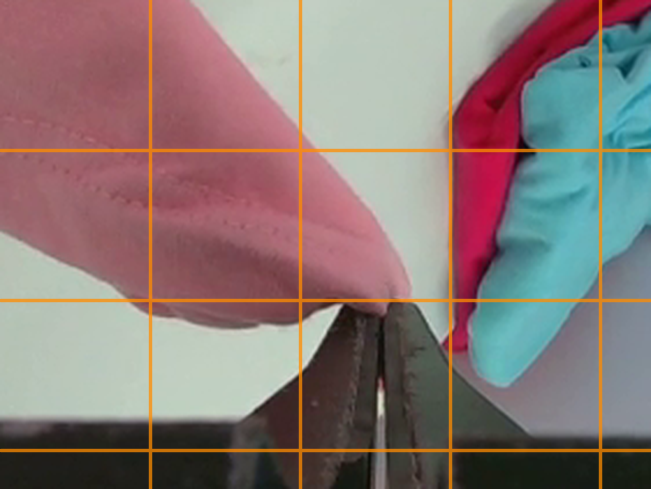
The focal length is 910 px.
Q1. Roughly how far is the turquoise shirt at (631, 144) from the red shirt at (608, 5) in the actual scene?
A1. About 7.3cm.

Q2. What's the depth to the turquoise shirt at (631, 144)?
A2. It's roughly 44.0cm from the lens.

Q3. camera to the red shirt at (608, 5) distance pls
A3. Somewhere near 40.7cm.

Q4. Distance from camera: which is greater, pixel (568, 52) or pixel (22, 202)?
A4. Pixel (568, 52), it's more distant.

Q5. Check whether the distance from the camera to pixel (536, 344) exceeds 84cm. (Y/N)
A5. N.

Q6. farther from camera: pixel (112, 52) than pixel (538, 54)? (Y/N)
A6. N.

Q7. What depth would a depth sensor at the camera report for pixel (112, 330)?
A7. 29.5cm or so.

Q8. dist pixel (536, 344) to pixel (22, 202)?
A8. I'd say 33.0cm.

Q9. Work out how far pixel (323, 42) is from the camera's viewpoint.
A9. It's 30.2cm away.

